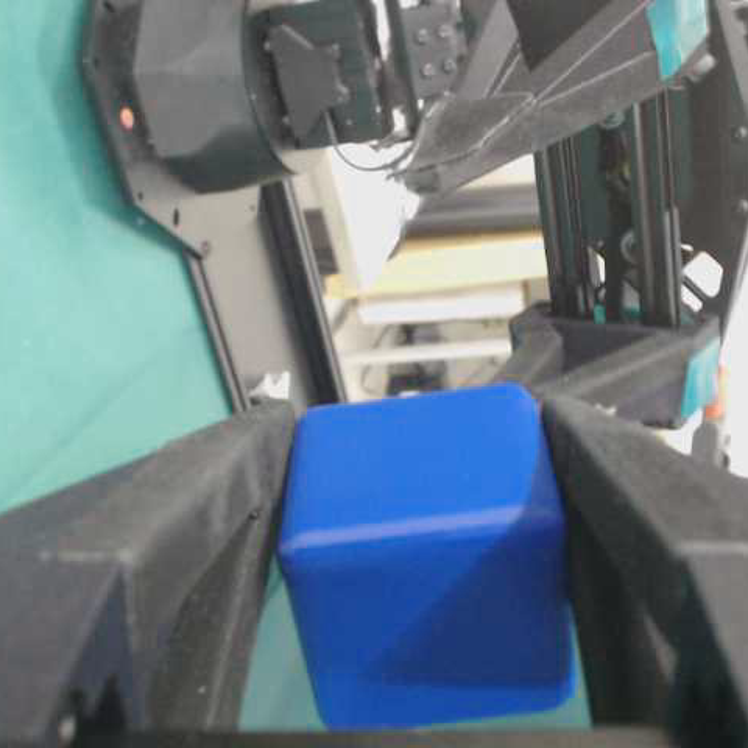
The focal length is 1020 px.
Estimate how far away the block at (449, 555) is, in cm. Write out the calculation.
Physical span ≈ 3.7 cm
Endpoints: (283, 576), (563, 542)
Span in the image = √((563 - 283)² + (576 - 542)²) = 282 px
Distance from the camera = focal length × physical span / span in the image = 1020 × 3.7 / 282 = 13.4 cm
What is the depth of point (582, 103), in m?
0.239
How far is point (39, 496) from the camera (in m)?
0.523
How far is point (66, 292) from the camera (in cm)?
54.4
